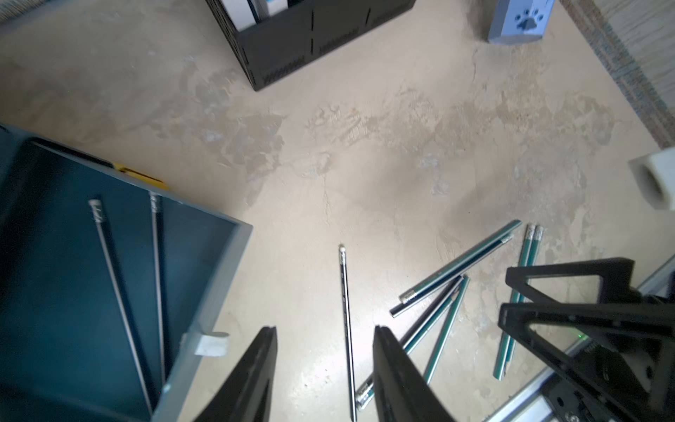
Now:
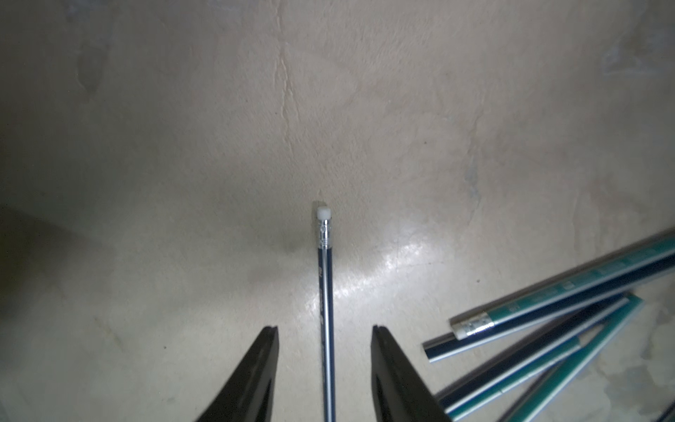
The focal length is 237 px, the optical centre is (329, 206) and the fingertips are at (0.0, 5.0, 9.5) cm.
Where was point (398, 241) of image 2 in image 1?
[373, 260]
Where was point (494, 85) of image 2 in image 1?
[398, 201]
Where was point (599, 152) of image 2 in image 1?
[438, 222]
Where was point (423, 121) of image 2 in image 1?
[376, 213]
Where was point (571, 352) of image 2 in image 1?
[449, 305]
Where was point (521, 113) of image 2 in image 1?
[409, 209]
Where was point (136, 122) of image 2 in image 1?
[267, 217]
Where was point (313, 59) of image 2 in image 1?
[336, 193]
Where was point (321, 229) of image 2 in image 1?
[342, 255]
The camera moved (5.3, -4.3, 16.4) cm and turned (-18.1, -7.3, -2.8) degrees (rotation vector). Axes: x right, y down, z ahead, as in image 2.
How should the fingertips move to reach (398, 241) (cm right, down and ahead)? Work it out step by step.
Match in image 1: (373, 260)
Lens distortion: small, but non-square pixels can throw off triangulation
Estimated depth ~ 11.8 cm
Right of the camera = (x - centre x) * depth / focal length = (398 - 329) * 11.8 / 237 = 3.4 cm
Down from the camera = (y - centre y) * depth / focal length = (241 - 206) * 11.8 / 237 = 1.7 cm
From the fingertips = (right, down, depth) - fingertips = (3.4, 1.7, 11.8) - (0.0, 5.0, 9.5) = (3.4, -3.3, 2.3) cm
Would closing now pinch that exact spot? no
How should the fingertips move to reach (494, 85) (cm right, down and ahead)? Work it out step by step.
Match in image 1: (398, 201)
Lens distortion: small
Corrected for the turn = (398, 201) rotated by (18.1, 7.3, 2.8) degrees = (440, 125)
Shift in x = 440 - 494 = -54 px
Pixels from centre = 440 - 329 = 111 px
Depth = (focal length * move right - pixels from centre * move ahead) / shift = (237 * 5.3 - 111 * 16.4) / (-54) = (1256.1 - 1820.4) / (-54) = -564.3 / (-54) = 10.4 cm
Right of the camera ~ 7.3 cm
Down from the camera ~ -5.0 cm
From the fingertips = (right, down, depth) - fingertips = (7.3, -5.0, 10.4) - (0.0, 5.0, 9.5) = (7.3, -10.0, 0.9) cm
Would closing now pinch that exact spot? no
